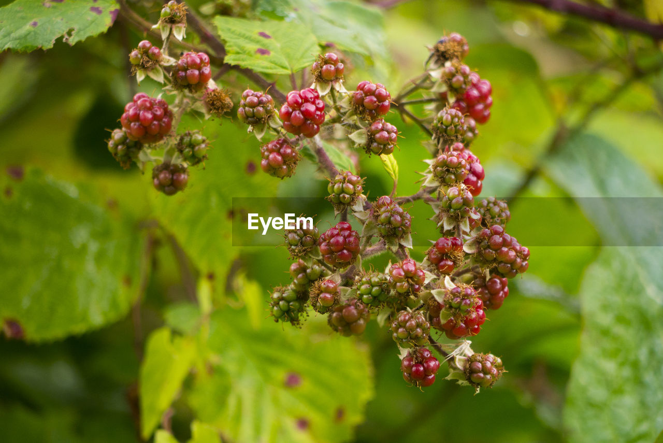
Query: Looking at this photo, is the dark ripening blackberry at (501, 252) or the green leaf at (162, 375) farther from where the picture was taken?
1. the dark ripening blackberry 2. the green leaf
Result: 2
Query: Depth of the red unripe blackberry at (458, 312) from the viewer?
1. 8.7cm 2. 16.9cm
Result: 2
Query: Which one's further back, pixel (284, 42) or pixel (332, 299)?
1. pixel (284, 42) 2. pixel (332, 299)
Result: 1
Query: Tell me how far into the scene pixel (252, 104) sits, measured from the camera.
1. 10.0cm 2. 17.8cm
Result: 2
Query: I'd like to know the distance between the red unripe blackberry at (458, 312) and the green leaf at (162, 375).
1. 14.0cm 2. 9.5cm
Result: 1
